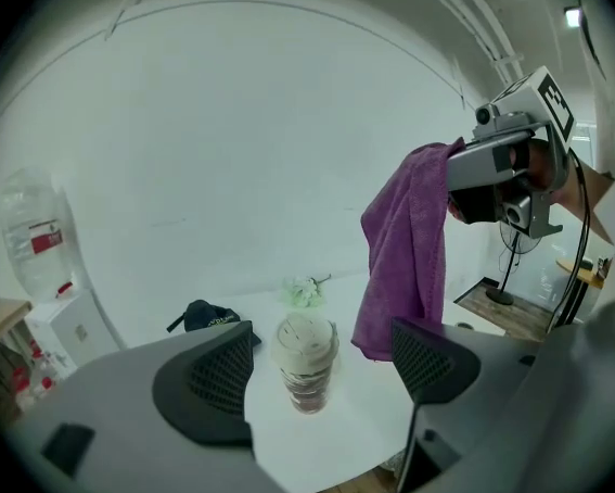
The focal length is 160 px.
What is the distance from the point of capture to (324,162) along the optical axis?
61.0cm

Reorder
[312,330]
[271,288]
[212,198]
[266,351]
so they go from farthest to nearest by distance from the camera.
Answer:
[271,288] > [212,198] > [266,351] > [312,330]

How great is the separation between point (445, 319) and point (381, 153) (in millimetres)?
734

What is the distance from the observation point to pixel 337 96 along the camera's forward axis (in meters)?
0.544

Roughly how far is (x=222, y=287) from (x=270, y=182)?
1.430 feet

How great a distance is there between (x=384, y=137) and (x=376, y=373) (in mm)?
916

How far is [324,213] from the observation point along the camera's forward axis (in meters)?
0.662

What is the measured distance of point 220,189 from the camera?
0.531 meters

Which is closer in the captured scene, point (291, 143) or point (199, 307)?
point (199, 307)

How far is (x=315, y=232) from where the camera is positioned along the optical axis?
26.25 inches

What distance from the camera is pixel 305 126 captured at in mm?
551

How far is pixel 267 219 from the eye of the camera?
60.6 cm

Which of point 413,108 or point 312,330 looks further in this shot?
point 413,108

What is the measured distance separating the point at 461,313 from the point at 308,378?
53.4 centimetres

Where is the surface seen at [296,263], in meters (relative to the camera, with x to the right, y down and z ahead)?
(-0.045, 0.069, 0.668)

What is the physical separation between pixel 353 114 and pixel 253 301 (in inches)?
34.32

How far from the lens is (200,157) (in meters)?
0.479

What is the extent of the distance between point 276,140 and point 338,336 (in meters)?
0.674

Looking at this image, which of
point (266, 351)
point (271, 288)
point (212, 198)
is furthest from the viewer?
point (271, 288)

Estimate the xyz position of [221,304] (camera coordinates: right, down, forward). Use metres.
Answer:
(-0.311, 0.208, 0.547)

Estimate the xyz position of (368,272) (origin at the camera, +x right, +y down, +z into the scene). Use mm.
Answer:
(295, 126, 760)

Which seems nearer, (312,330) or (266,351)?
(312,330)

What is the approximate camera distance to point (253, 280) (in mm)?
629
